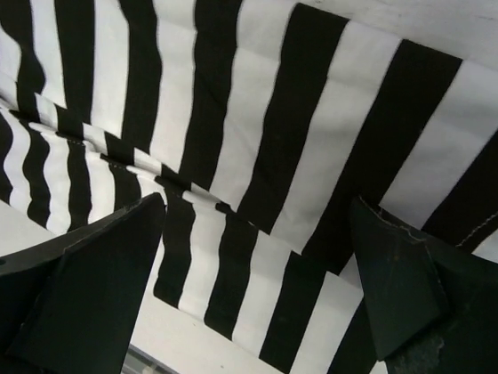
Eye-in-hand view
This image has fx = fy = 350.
Measured at the fingertips, my distance to the striped cloth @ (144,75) is eight centimetres.
